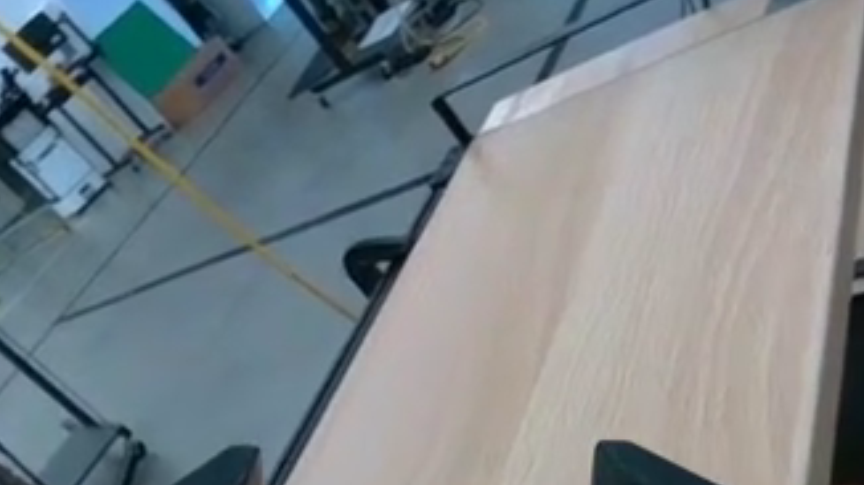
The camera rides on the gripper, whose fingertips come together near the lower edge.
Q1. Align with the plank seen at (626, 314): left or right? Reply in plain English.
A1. Relative to my fingers, the plank seen at (626, 314) is on my right.

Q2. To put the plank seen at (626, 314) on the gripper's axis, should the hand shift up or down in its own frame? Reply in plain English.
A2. In the tool frame, pointing straight at the plank seen at (626, 314) requires the gripper to move down.

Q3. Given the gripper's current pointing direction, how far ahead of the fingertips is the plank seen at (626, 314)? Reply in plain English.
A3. For the fingertips to be even with the plank seen at (626, 314), the arm must advance 16.9 cm.

